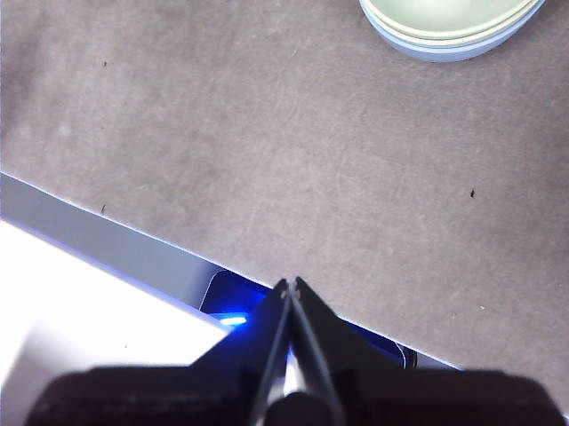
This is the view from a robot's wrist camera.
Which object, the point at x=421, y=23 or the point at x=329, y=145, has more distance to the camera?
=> the point at x=329, y=145
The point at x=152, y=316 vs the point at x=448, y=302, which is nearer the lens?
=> the point at x=448, y=302
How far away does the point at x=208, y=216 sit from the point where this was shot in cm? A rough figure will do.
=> 38 cm
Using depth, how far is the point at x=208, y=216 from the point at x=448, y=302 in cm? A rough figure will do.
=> 22 cm
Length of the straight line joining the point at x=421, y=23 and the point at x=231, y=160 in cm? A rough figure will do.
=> 19 cm
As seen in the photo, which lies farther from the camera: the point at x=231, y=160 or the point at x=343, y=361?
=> the point at x=231, y=160
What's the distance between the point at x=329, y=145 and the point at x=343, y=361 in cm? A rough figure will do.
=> 28 cm
